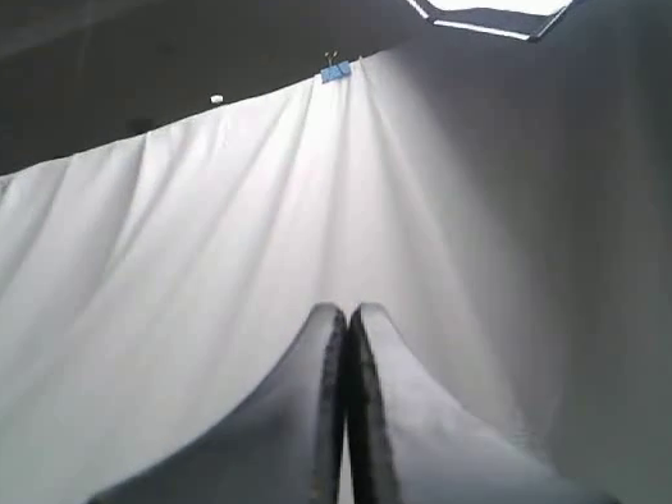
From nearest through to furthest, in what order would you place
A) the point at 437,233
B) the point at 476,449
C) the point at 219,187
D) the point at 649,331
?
the point at 476,449
the point at 649,331
the point at 437,233
the point at 219,187

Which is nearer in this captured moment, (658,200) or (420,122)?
(658,200)

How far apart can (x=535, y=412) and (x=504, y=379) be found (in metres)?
0.055

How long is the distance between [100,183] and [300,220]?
0.474 metres

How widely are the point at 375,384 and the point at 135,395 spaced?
1017 mm

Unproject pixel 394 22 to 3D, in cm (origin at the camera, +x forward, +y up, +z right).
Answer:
(129.0, 48.0, 12.3)

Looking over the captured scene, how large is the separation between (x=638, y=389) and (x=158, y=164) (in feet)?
2.936

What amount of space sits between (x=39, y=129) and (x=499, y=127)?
1210mm

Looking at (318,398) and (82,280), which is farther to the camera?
(82,280)

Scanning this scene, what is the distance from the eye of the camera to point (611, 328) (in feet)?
2.739

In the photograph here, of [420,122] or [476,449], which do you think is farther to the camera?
[420,122]

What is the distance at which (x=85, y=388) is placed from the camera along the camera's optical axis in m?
1.068

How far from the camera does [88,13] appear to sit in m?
1.596

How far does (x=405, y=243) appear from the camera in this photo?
95.8 cm

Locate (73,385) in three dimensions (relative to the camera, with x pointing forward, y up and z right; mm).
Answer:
(1078, -221, -436)

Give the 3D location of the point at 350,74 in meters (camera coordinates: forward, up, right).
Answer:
(1.087, 0.311, 0.025)

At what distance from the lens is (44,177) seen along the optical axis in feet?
4.369

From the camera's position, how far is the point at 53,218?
127.8cm

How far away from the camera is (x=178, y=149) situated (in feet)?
3.973

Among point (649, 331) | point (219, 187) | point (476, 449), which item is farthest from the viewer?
point (219, 187)

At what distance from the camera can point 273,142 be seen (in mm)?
1115

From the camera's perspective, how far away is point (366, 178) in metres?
1.010

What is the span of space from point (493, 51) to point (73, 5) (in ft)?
3.825
